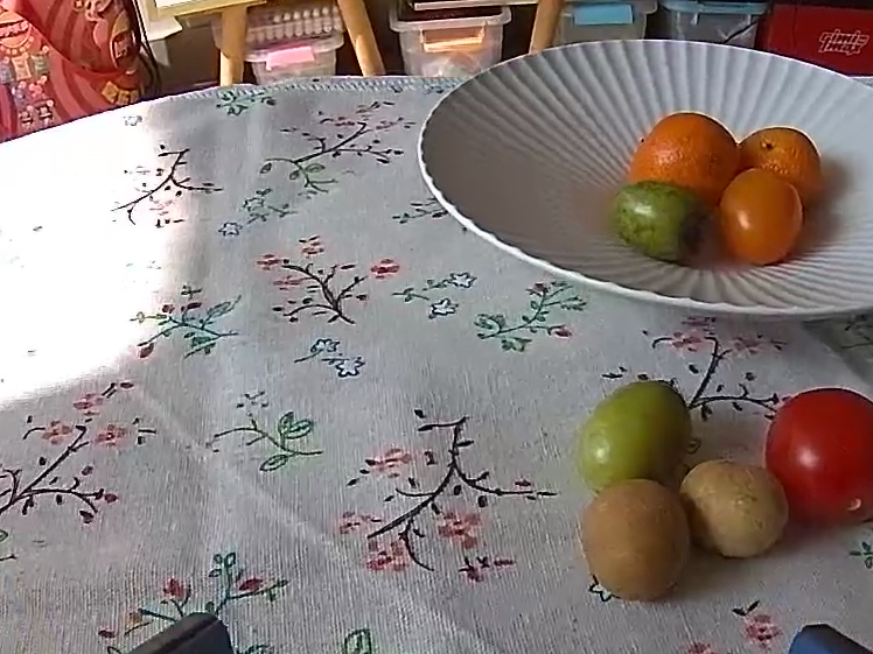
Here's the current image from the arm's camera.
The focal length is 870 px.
**Pick the farther one: the small brown fruit near (637, 542) or the white ribbed bowl.**
white ribbed bowl

**Find the depth of the green fruit near (637, 431). [m] Round it. Number only.**
0.22

**Need depth of the red tomato near (831, 447) from the camera. [m] Round it. Number only.**
0.21

